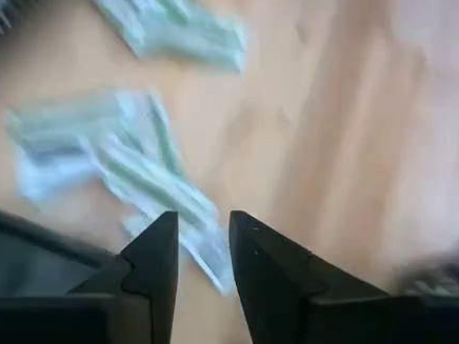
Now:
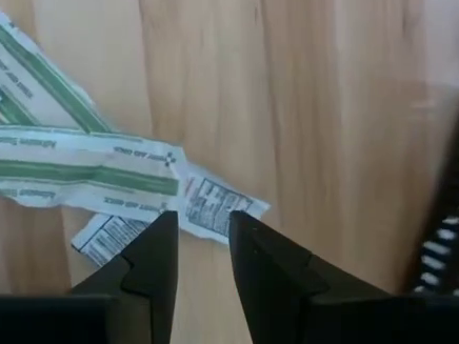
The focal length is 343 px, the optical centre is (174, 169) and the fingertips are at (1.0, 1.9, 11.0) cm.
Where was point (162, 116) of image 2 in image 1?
[214, 189]
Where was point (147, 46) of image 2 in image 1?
[222, 148]
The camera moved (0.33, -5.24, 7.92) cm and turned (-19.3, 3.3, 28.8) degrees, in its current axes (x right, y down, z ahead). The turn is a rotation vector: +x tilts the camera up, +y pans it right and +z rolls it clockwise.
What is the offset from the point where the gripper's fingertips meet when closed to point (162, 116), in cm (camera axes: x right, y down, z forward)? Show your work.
In image 1: (214, 189)
Lens distortion: small
Corrected for the turn = (214, 189) rotated by (19.3, -3.3, -28.8) degrees = (171, 58)
Parallax in y = 58 − 116 = -58 px
Pixels from centre = 58 − 169 = -111 px
Depth = (focal length × move down − pixels from centre × move ahead) ÷ parallax = (343 × (-5.24) − (-111) × 7.92) ÷ (-58) = (-1797.32 − (-879.12)) ÷ (-58) = -918.2 ÷ (-58) = 15.8 cm
Right of the camera = (x − centre x) × depth ÷ focal length = (162 − 174) × 15.8 ÷ 343 = -0.6 cm
Down from the camera = (y − centre y) × depth ÷ focal length = (116 − 169) × 15.8 ÷ 343 = -2.4 cm
From the fingertips = (right, down, depth) − fingertips = (-0.6, -2.4, 15.8) − (1.0, 1.9, 11.0) = (-1.6, -4.3, 4.8) cm
Between the fingers? no
